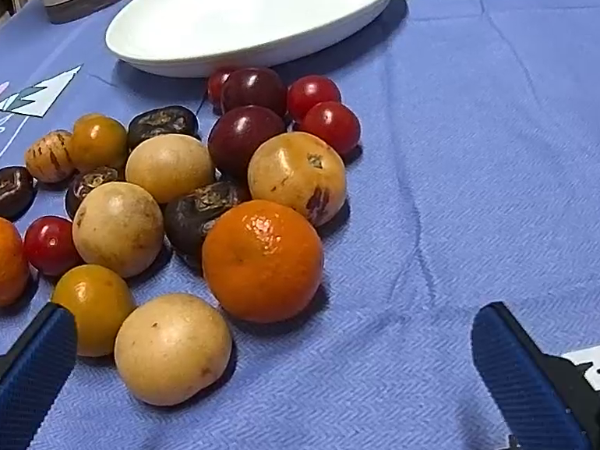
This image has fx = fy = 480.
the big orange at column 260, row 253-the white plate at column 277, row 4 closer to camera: the big orange
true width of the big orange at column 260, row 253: 4.4 centimeters
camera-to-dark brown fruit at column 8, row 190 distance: 27.5 centimeters
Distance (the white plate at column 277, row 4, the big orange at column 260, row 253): 31.5 centimeters
